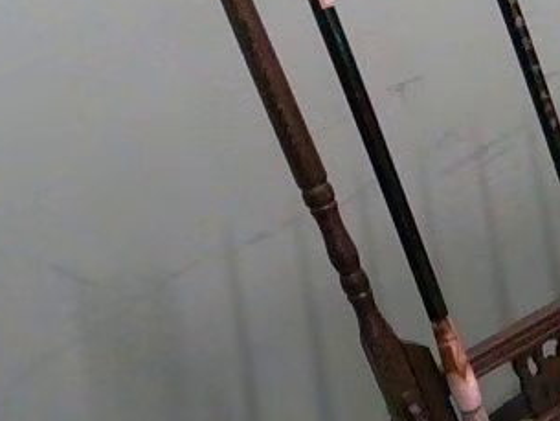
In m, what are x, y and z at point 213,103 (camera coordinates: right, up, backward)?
(-0.029, 0.048, -0.328)

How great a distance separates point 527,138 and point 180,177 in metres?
0.18

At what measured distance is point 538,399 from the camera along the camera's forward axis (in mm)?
262

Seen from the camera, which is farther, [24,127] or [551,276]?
[551,276]

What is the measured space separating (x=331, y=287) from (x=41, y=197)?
0.14 m

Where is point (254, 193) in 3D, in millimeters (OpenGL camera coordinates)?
(-12, 7, -334)

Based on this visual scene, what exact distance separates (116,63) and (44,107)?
3.6 centimetres

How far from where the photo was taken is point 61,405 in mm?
312

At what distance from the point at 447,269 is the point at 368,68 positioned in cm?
10.7

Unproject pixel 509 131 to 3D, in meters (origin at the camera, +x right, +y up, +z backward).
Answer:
(0.119, 0.041, -0.372)

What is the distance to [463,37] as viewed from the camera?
364 mm

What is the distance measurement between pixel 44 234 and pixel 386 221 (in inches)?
6.15

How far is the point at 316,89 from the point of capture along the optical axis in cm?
33.9

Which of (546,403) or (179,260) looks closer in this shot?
(546,403)

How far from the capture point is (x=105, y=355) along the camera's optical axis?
31.7 cm

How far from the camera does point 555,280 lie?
381mm

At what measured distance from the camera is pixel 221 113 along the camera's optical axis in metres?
0.33

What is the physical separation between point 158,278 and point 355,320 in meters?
0.09

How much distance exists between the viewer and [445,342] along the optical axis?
0.806ft

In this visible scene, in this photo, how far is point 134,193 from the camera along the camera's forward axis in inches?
12.57
